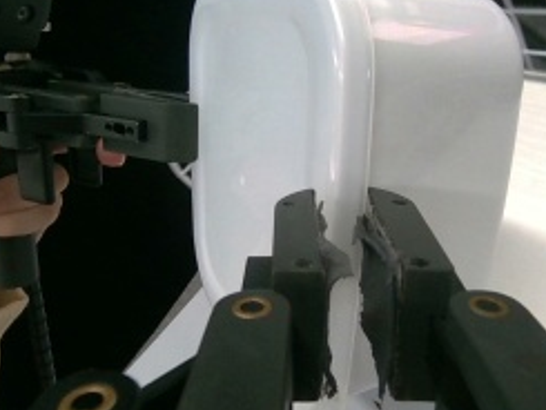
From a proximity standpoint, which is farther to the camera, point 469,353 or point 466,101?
point 466,101

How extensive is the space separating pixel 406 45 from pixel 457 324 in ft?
0.30

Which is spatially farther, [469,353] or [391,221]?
[391,221]

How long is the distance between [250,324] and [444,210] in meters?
0.12

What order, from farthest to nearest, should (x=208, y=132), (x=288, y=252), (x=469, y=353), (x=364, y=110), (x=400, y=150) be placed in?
1. (x=208, y=132)
2. (x=400, y=150)
3. (x=364, y=110)
4. (x=288, y=252)
5. (x=469, y=353)

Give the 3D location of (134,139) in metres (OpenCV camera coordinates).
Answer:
(-0.053, -0.025, 0.191)

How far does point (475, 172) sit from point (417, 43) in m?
0.06

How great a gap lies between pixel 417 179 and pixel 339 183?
0.05 meters

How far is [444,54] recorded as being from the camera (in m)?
0.15

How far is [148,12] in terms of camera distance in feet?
3.14

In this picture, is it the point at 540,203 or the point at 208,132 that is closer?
the point at 208,132

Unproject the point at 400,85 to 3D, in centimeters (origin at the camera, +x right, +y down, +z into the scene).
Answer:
(3.5, -3.3, 13.2)

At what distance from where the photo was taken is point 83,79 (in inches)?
9.55

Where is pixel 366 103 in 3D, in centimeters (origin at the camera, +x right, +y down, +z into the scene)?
(2.3, -2.5, 11.7)

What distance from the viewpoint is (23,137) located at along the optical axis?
0.19 metres

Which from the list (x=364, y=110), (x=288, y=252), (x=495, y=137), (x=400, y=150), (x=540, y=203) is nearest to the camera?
(x=288, y=252)

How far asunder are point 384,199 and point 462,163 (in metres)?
0.07

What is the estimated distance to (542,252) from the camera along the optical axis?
37.4cm

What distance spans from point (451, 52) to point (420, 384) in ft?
0.36

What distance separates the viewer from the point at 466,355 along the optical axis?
6.2 centimetres

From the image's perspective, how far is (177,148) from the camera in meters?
0.19

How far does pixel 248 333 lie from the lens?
0.217 feet

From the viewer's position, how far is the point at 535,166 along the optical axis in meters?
0.42
